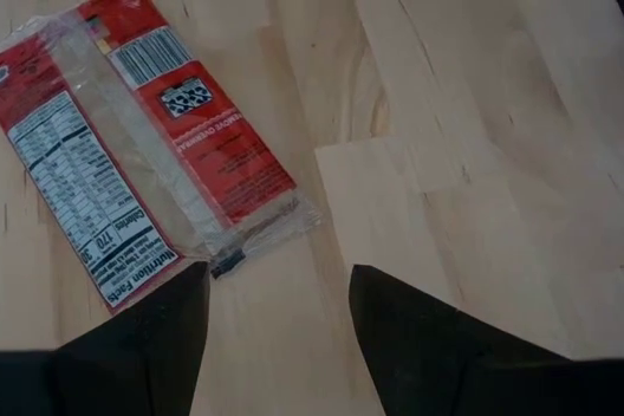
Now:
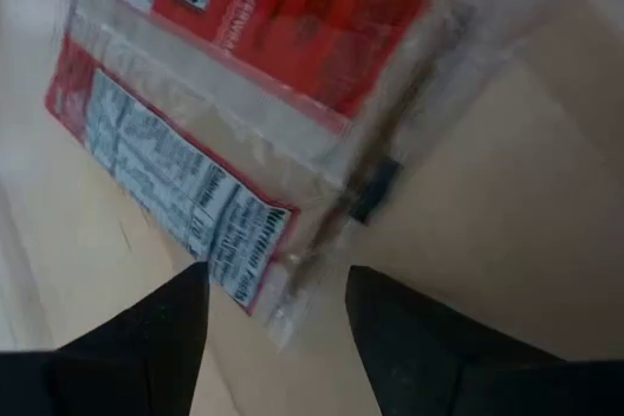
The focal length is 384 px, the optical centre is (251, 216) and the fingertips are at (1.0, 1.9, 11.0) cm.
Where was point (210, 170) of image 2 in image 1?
[136, 210]
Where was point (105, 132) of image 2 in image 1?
[43, 135]
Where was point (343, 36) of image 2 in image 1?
[244, 181]
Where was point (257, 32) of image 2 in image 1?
[202, 151]
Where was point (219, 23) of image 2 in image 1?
[183, 132]
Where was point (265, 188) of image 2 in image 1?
[169, 236]
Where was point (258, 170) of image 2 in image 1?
[169, 224]
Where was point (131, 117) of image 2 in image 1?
[81, 141]
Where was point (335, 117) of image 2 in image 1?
[226, 218]
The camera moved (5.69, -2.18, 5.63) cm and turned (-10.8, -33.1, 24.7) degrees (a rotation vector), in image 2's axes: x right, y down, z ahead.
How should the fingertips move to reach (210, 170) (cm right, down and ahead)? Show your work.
Match in image 1: (136, 210)
Lens distortion: small
Without the rotation = (136, 210) rotated by (10.8, 33.1, -24.7) degrees = (350, 138)
Parallax in x = 350 - 210 = 140 px
Pixels from centre = 350 - 251 = 99 px
Depth = (focal length · move right - pixels from centre · move ahead) / parallax = (384 · 5.69 - 99 · 5.63) / 140 = (2184.96 - 557.37) / 140 = 1627.59 / 140 = 11.6 cm
Right of the camera = (x - centre x) · depth / focal length = (210 - 251) · 11.6 / 384 = -1.2 cm
Down from the camera = (y - centre y) · depth / focal length = (170 - 216) · 11.6 / 384 = -1.4 cm
From the fingertips = (right, down, depth) - fingertips = (-1.2, -1.4, 11.6) - (1.0, 1.9, 11.0) = (-2.2, -3.3, 0.6) cm
Between the fingers? no
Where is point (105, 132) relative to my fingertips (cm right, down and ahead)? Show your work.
Match in image 1: (43, 135)
Lens distortion: small
Without the rotation = (43, 135) rotated by (10.8, 33.1, -24.7) degrees = (246, 115)
Parallax in x = 246 - 105 = 141 px
Pixels from centre = 246 - 251 = -5 px
Depth = (focal length · move right - pixels from centre · move ahead) / parallax = (384 · 5.69 - (-5) · 5.63) / 141 = (2184.96 - (-28.15)) / 141 = 2213.11 / 141 = 15.7 cm
Right of the camera = (x - centre x) · depth / focal length = (105 - 251) · 15.7 / 384 = -6.0 cm
Down from the camera = (y - centre y) · depth / focal length = (132 - 216) · 15.7 / 384 = -3.4 cm
From the fingertips = (right, down, depth) - fingertips = (-6.0, -3.4, 15.7) - (1.0, 1.9, 11.0) = (-7.0, -5.3, 4.7) cm
Between the fingers? no
